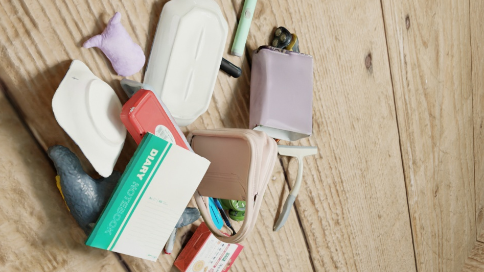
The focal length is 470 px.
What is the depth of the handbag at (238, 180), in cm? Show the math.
Opposite edges: (232, 128), (232, 243)
True span ≈ 23.4 cm
Span in the image = 243 − 128 = 115 px
Depth = focal length × true span ÷ span in the image = 470 × 23.4 ÷ 115 = 95.6 cm
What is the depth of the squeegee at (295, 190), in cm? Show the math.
Opposite edges: (282, 144), (277, 231)
True span ≈ 23.3 cm
Span in the image = √((282 − 277)² + (231 − 144)²) = 87 px
Depth = focal length × true span ÷ span in the image = 470 × 23.3 ÷ 87 = 125.9 cm
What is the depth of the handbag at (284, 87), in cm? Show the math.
Opposite edges: (281, 49), (281, 140)
True span ≈ 20.8 cm
Span in the image = 140 − 49 = 91 px
Depth = focal length × true span ÷ span in the image = 470 × 20.8 ÷ 91 = 107.4 cm
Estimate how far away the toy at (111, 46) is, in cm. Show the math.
Opposite edges: (104, 29), (141, 69)
True span ≈ 9.5 cm
Span in the image = √((141 − 104)² + (69 − 29)²) = 54 px
Depth = focal length × true span ÷ span in the image = 470 × 9.5 ÷ 54 = 82.7 cm
